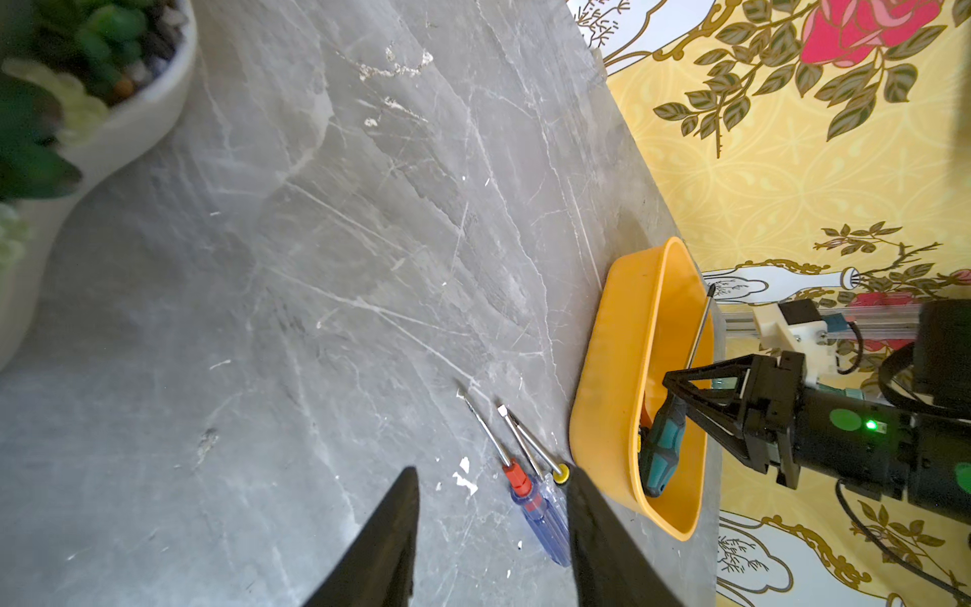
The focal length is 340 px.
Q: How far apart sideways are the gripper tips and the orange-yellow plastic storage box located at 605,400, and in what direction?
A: right 95 millimetres
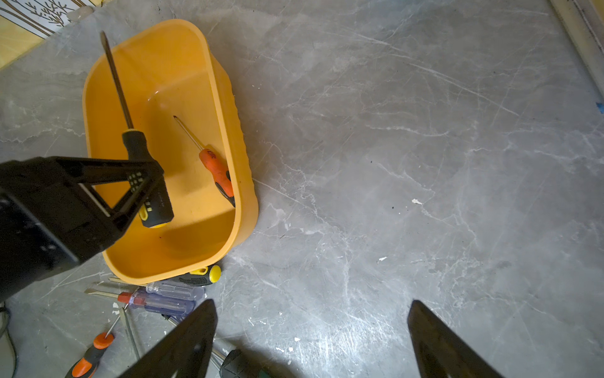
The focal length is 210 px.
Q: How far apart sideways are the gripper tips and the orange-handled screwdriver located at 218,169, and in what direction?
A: left 106 millimetres
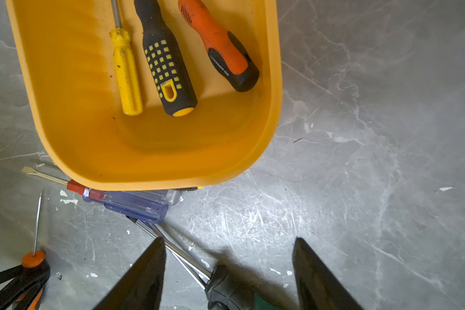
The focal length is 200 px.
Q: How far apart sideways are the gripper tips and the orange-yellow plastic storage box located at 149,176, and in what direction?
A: left 51 millimetres
